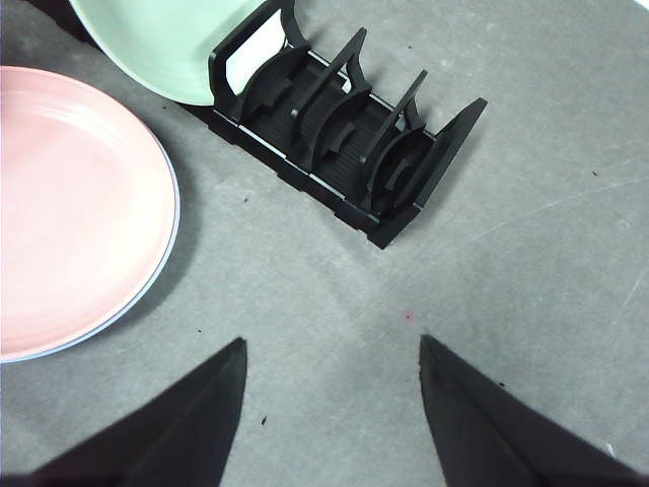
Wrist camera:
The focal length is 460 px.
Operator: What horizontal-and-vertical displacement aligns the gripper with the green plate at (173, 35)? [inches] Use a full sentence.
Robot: Relative to where the gripper currently aims, the green plate at (173, 35) lies 4.7 inches to the left and 3.6 inches up.
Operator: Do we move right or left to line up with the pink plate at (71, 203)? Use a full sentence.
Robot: Relative to the end effector, the pink plate at (71, 203) falls on the left.
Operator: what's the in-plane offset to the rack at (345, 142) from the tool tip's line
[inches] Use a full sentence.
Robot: The planar move that aligns the end effector with the rack at (345, 142) is 0.4 inches to the right and 0.4 inches up.
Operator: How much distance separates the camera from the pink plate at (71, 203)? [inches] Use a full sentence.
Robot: Seen from the camera, the pink plate at (71, 203) lies at a depth of 12.7 inches.
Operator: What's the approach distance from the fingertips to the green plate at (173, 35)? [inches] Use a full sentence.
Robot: Projected onto the approach axis, the distance from the fingertips to the green plate at (173, 35) comes to 10.7 inches.
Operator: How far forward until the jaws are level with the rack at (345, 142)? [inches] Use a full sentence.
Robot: In the pointing direction, the distance still to close between the jaws and the rack at (345, 142) is 11.5 inches.
